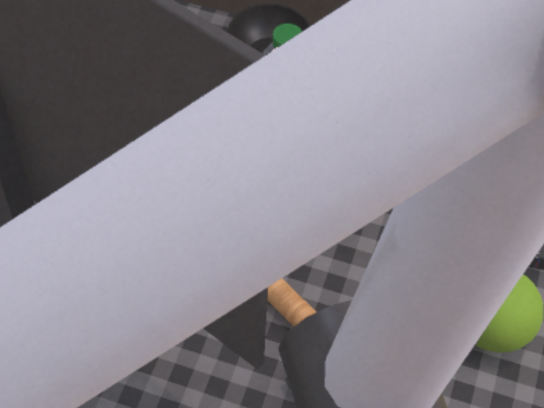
Looking at this photo, would you say the monitor at column 2, row 36 is nearer to the camera than the point at column 274, row 306?
Yes.
Looking at this photo, would you say the point at column 514, row 281 is nearer to the camera than the point at column 400, row 9?
No.
Looking at this photo, would you say the point at column 285, row 235 is nearer to the camera than the point at column 154, row 390?
Yes.
depth from camera for the point at column 88, row 290
Roughly 36.0 cm.
What is the distance between the camera and the point at column 27, row 318?
I'd say 36.0 cm.
Please estimate how far the monitor at column 2, row 36 lies from the point at column 274, row 306.
~38.3 cm
